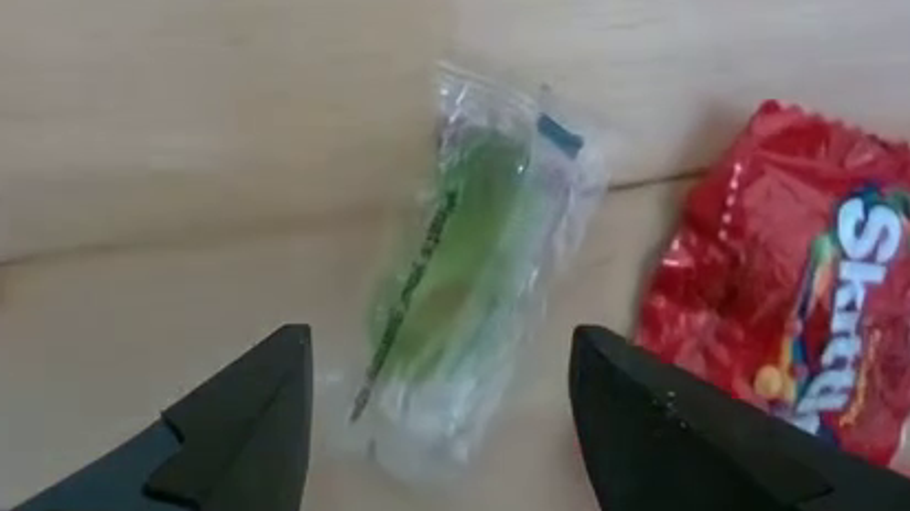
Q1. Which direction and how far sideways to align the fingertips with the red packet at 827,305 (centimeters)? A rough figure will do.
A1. Around 7cm right.

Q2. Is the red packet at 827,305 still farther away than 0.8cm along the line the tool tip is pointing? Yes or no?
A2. yes

